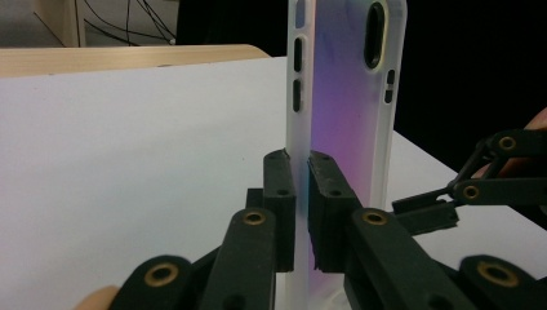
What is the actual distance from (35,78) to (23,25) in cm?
168.4

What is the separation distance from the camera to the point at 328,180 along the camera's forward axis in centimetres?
8.6

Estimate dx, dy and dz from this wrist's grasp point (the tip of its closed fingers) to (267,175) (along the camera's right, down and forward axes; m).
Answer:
(-0.011, -0.001, -0.021)

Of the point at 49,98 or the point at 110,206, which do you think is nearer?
the point at 110,206

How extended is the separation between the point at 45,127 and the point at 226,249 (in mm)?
255

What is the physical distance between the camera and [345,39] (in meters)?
0.16

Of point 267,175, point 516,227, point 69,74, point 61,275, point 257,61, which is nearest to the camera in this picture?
point 267,175

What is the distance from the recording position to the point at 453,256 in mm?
295

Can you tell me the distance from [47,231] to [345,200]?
19.4 cm

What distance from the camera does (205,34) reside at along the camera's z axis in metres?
1.32

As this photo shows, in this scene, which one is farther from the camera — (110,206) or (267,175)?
(110,206)

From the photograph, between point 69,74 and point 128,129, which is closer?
point 128,129

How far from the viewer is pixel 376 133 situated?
183mm

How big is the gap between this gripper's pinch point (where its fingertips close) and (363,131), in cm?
8.3

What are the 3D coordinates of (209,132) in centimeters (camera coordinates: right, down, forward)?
(-6.8, -2.4, 30.3)

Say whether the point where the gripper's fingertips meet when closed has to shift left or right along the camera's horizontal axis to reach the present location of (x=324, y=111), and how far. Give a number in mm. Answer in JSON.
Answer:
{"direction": "right", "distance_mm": 20}

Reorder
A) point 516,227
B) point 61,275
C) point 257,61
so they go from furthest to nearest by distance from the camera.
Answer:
point 257,61
point 516,227
point 61,275

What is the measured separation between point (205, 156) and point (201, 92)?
119mm

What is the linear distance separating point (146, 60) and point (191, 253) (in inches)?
12.51

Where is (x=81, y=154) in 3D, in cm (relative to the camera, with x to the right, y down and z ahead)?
(-15.6, 0.0, 22.7)

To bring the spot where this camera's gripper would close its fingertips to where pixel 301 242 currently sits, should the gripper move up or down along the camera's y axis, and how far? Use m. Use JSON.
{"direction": "down", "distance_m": 0.027}

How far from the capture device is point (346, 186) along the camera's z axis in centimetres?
8.2

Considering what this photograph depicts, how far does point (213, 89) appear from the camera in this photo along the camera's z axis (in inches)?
14.63

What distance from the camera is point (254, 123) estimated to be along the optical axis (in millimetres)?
347

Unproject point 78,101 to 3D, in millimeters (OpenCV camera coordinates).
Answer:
(-188, -52, 269)

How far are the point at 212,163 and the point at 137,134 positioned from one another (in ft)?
0.25

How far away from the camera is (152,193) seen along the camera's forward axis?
0.732 feet
